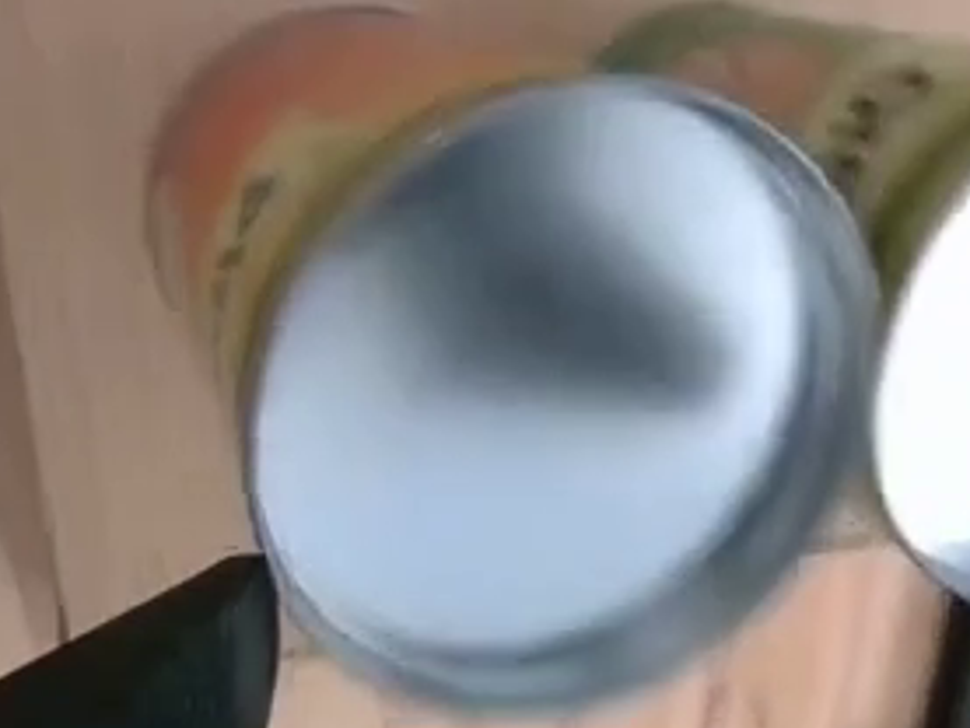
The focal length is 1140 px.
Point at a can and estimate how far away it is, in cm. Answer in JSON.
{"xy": [516, 267], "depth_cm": 10.4}
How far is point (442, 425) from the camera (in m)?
0.106
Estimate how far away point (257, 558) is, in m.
0.104
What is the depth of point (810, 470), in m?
0.121
